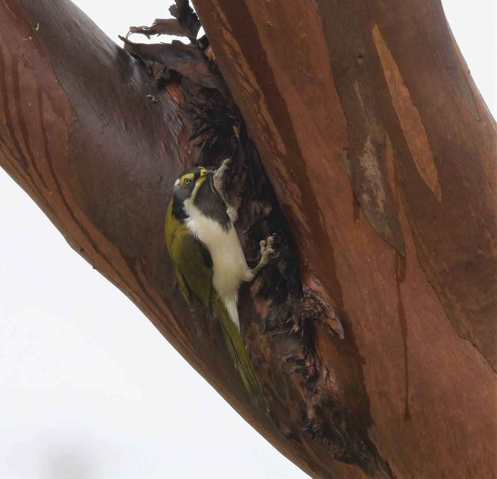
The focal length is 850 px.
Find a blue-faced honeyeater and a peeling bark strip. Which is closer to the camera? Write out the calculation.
Blue-faced honeyeater: pixel (213, 259), depth ~ 97.5 cm
Peeling bark strip: pixel (408, 117), depth ~ 76.9 cm
Depths: 76.9 < 97.5
Closer: peeling bark strip
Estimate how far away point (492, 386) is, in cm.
79.7
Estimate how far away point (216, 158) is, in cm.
90.2
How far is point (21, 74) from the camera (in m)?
0.874
